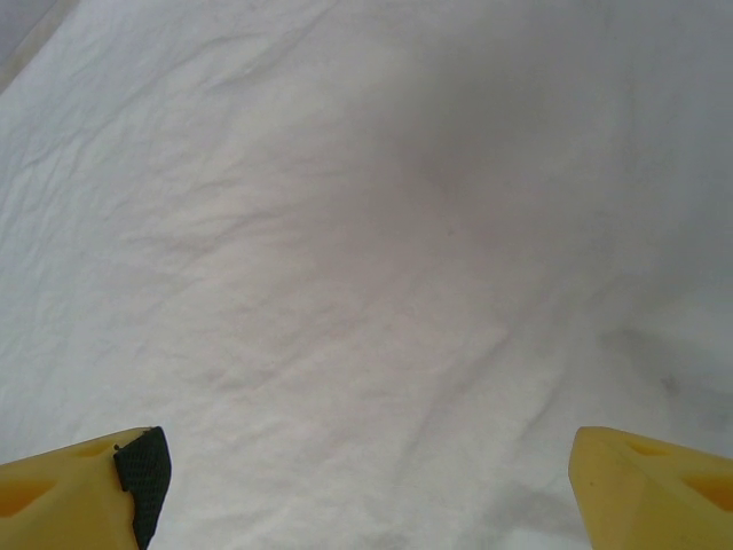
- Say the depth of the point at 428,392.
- I'd say 0.187 m.
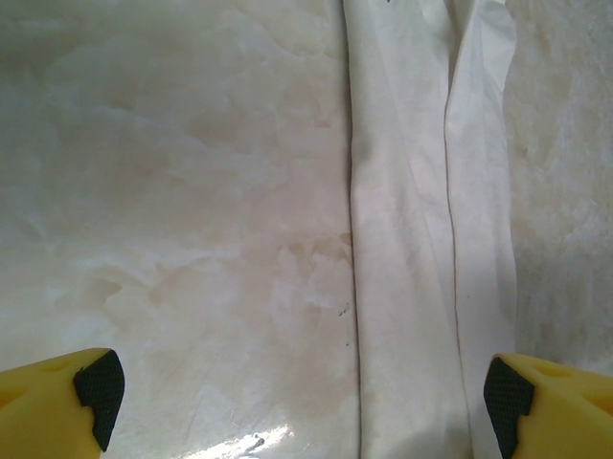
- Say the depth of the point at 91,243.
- I'd say 0.154 m.
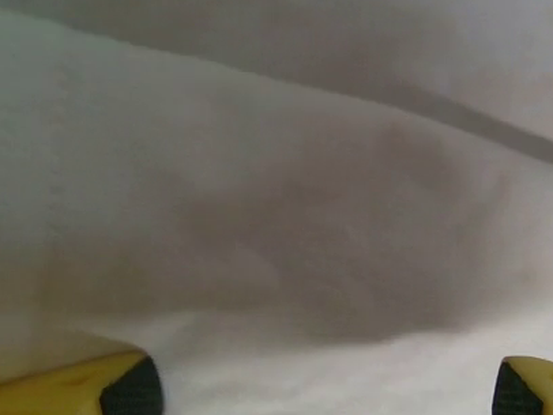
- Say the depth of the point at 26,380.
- I'd say 0.085 m.
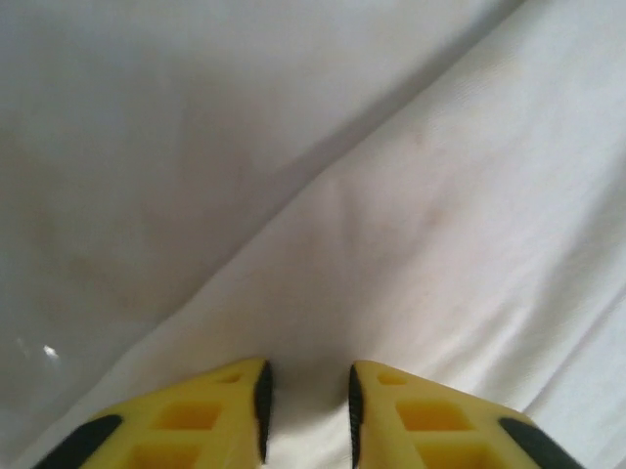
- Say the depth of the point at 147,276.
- I'd say 0.081 m.
